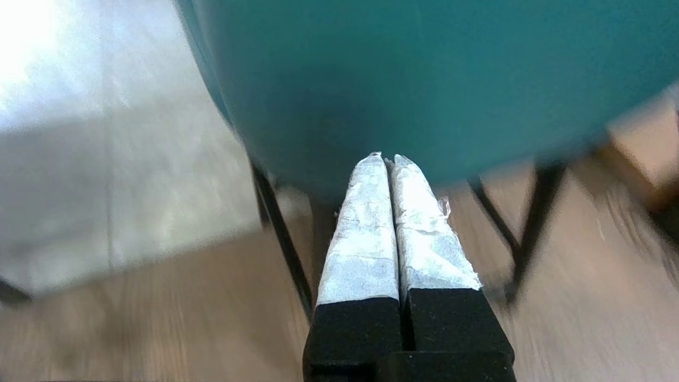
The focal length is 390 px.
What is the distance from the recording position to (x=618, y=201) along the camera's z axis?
92.8 cm

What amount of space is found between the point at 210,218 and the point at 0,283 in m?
0.385

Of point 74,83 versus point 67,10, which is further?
point 67,10

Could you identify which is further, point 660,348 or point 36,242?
point 36,242

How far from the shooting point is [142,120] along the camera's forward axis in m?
1.096

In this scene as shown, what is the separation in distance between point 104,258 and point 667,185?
1251 mm

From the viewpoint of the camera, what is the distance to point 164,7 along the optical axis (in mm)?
1449

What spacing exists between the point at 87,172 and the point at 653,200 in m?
1.382

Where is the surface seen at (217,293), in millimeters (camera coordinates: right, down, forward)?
(-247, 210, 799)

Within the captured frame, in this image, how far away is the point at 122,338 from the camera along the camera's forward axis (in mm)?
747

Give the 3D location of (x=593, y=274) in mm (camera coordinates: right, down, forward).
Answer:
(550, 180, 816)

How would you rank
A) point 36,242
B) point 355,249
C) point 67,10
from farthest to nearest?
1. point 67,10
2. point 36,242
3. point 355,249

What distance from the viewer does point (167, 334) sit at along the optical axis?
2.464 feet

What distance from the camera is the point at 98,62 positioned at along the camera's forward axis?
4.124ft

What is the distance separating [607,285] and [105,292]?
1.042 metres

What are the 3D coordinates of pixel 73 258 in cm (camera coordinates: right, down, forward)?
(-56.7, 14.5, 84.3)

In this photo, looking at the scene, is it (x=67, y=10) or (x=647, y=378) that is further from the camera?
(x=67, y=10)

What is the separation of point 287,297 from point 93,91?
0.893 metres

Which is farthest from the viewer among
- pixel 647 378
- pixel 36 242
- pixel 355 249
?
pixel 36 242

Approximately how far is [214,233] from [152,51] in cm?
77.3

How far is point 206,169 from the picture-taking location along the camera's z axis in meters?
0.990

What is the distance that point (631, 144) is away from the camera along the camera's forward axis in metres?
0.818

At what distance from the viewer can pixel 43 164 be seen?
99.9cm
